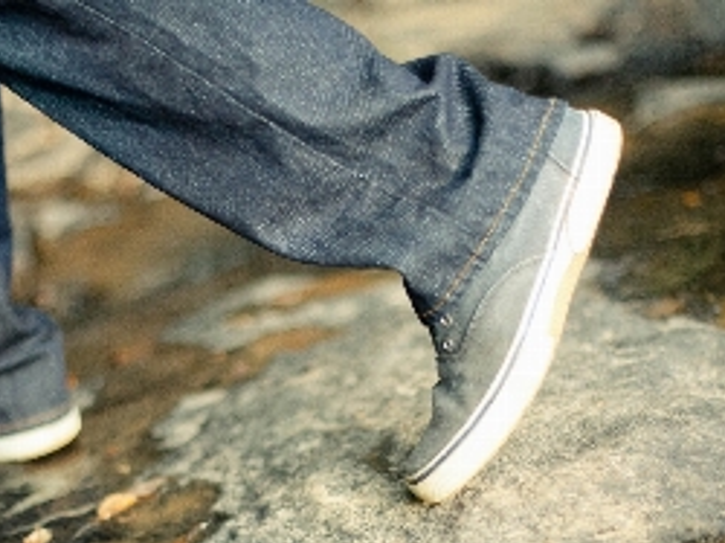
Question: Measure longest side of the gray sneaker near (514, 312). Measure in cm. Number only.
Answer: 28.2

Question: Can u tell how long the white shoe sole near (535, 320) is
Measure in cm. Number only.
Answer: 27.7

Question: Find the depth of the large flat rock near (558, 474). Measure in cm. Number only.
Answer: 118.9

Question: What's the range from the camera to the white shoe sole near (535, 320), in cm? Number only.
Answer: 116.1

